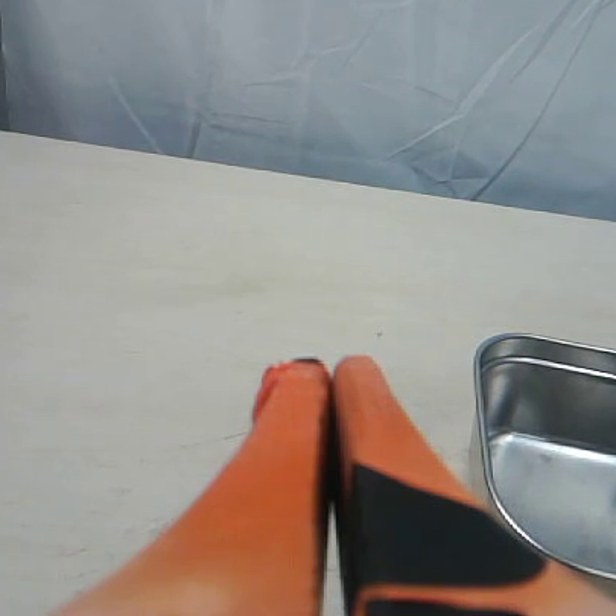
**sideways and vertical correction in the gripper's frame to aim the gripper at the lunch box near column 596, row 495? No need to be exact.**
right: 14 cm and down: 20 cm

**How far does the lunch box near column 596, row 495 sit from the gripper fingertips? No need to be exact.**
33 cm

